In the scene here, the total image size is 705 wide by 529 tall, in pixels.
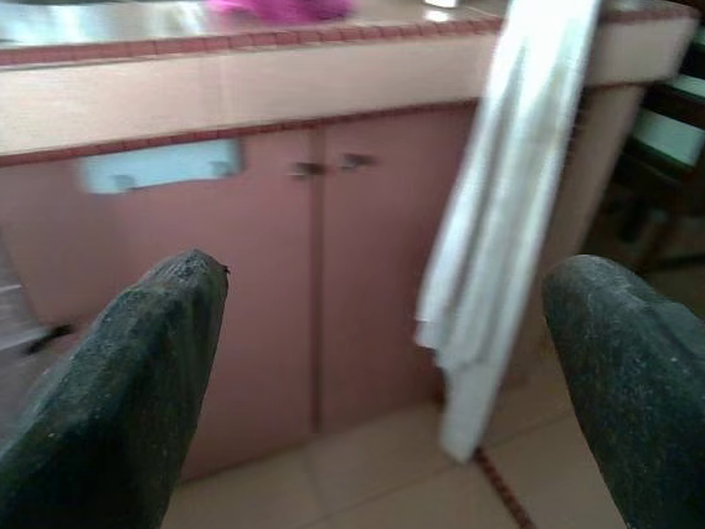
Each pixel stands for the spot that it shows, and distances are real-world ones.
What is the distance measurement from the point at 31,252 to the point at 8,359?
0.145 meters

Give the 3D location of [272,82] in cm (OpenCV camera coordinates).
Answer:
(-7.4, -16.6, 44.4)

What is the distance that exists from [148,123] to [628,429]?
1.428ft

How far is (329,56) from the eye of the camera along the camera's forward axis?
45.1 cm

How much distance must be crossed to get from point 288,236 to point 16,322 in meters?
0.312

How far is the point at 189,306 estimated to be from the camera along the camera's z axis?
78 mm

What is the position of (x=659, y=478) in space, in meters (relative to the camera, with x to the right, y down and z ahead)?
(0.041, 0.028, 0.068)

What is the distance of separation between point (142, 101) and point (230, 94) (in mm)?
75

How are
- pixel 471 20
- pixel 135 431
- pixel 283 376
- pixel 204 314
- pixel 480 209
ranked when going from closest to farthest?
pixel 135 431
pixel 204 314
pixel 471 20
pixel 480 209
pixel 283 376

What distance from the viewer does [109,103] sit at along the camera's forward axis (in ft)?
1.299

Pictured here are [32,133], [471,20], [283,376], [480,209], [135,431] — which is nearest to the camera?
[135,431]

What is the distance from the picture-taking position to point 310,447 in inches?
37.63

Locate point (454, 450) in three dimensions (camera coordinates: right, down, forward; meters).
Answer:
(0.184, 0.337, 0.917)

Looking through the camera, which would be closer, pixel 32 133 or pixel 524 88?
pixel 32 133

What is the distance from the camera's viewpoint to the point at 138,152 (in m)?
0.467

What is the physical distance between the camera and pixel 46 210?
469 millimetres

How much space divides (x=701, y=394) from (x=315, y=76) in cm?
44.6

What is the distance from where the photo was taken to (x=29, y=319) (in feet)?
1.668

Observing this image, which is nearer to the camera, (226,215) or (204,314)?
(204,314)

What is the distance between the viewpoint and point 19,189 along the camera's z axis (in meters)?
0.441

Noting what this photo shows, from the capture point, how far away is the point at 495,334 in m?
0.725

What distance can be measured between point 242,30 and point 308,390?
600 millimetres

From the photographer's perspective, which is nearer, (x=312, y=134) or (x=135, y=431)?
(x=135, y=431)
